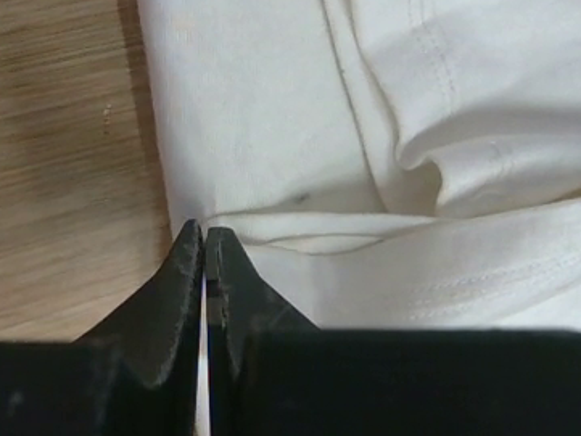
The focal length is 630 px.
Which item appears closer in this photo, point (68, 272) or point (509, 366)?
point (509, 366)

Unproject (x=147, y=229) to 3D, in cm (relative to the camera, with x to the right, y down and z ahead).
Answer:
(-3.6, 0.3, 15.6)

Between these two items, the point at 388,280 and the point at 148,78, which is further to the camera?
the point at 388,280

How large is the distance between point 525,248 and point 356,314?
2.01 inches

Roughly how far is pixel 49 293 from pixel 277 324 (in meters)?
0.088

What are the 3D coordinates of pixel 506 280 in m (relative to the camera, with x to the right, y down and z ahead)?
(0.061, 0.017, 0.189)

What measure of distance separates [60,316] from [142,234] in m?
0.031

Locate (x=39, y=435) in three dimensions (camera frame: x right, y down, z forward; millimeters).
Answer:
(-12, 11, 31)

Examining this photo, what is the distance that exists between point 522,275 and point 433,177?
4.0 cm

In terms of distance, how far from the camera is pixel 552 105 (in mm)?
185

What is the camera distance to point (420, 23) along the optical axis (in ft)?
0.498

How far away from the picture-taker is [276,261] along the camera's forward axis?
0.173 metres

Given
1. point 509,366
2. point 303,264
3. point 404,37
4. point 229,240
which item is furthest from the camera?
point 303,264

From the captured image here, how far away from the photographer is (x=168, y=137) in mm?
142

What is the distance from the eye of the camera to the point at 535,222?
18.7 cm

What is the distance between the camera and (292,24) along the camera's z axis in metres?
0.141

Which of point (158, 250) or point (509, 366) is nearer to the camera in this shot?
point (509, 366)

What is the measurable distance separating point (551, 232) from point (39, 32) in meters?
0.149

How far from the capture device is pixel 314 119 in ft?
0.515

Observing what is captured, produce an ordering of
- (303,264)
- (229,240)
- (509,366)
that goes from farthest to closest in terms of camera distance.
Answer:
(303,264), (229,240), (509,366)

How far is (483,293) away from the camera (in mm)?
188

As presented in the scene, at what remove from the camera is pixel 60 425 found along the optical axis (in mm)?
31

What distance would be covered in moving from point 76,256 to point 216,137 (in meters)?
0.045
